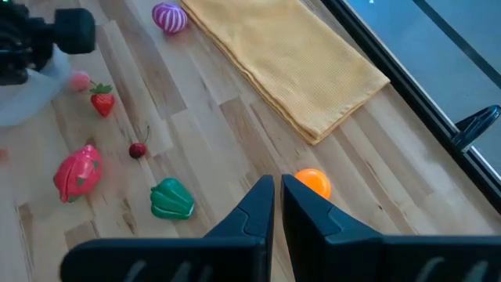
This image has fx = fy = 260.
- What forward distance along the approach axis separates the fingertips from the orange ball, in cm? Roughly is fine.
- Still 21 cm.
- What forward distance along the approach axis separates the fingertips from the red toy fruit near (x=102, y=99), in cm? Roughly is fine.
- Still 29 cm.
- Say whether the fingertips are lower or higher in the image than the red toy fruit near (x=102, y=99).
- The fingertips are lower in the image.
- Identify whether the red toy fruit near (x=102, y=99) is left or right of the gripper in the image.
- The red toy fruit near (x=102, y=99)? left.
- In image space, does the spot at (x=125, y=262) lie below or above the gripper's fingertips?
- The spot at (x=125, y=262) appears below the gripper's fingertips in the photo.
